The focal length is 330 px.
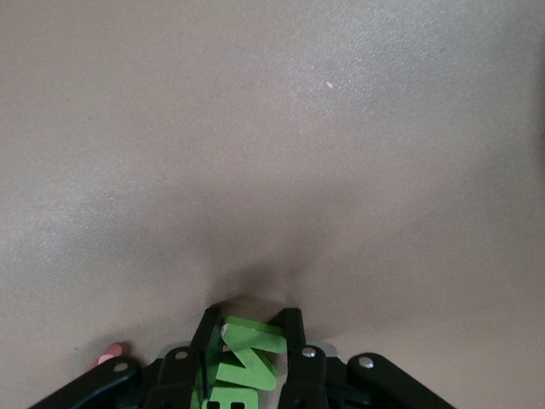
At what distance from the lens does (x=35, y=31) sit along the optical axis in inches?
5.41

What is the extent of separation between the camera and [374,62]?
0.449ft

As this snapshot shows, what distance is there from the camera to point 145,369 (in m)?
0.117

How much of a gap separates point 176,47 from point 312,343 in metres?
0.147

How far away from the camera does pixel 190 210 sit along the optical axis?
14.9 cm

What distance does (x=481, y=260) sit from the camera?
0.150 m

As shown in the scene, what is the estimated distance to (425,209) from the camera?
0.147 metres

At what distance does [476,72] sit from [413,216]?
0.065 m

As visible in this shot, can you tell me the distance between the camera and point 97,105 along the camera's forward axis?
0.142m

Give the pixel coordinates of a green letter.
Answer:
[249,356]

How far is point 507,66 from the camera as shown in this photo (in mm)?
136

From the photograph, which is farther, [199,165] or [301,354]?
[199,165]

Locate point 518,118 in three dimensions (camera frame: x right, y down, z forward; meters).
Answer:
(0.104, -0.037, 0.140)

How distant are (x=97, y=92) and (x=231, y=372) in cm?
13.9

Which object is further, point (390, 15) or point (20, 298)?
point (20, 298)

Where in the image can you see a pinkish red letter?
(111, 352)

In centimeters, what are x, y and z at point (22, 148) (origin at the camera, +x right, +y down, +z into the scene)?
(-11.3, -2.6, 14.6)

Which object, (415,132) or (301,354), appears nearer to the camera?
(301,354)

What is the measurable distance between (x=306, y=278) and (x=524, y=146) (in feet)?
0.365
